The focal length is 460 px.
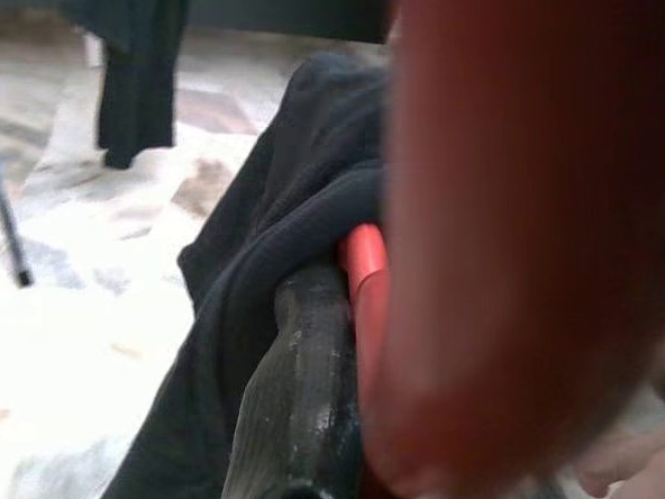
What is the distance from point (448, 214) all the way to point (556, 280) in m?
0.017

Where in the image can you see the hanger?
(363, 275)

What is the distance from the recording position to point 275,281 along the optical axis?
9.1 cm

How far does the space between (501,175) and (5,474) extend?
85.7 cm

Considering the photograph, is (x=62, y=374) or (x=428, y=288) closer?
(x=428, y=288)

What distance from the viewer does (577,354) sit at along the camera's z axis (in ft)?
0.222

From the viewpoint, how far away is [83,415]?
75.2cm

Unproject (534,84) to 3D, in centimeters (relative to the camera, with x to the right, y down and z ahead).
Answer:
(2.4, -1.9, 5.4)

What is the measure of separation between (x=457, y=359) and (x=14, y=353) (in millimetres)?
924

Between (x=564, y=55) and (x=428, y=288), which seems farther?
(x=428, y=288)

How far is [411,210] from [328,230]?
2.4 cm

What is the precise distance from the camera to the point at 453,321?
69 mm

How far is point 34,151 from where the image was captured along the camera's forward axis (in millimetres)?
1096

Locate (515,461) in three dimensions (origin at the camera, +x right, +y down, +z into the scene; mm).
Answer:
(30, 34, 74)

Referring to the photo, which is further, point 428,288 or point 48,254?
point 48,254

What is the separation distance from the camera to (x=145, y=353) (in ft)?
2.806

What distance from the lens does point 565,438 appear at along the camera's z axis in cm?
7.4

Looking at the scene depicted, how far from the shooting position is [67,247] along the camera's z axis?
37.40 inches
